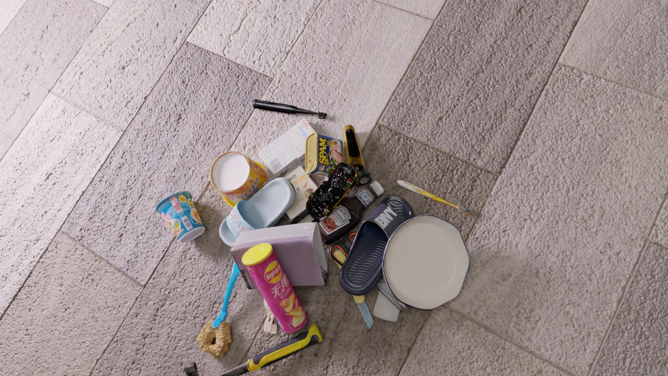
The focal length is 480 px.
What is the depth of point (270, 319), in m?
1.124
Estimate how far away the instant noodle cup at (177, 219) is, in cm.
123.9
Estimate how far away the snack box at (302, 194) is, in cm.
121.2
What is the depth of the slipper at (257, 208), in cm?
117.7
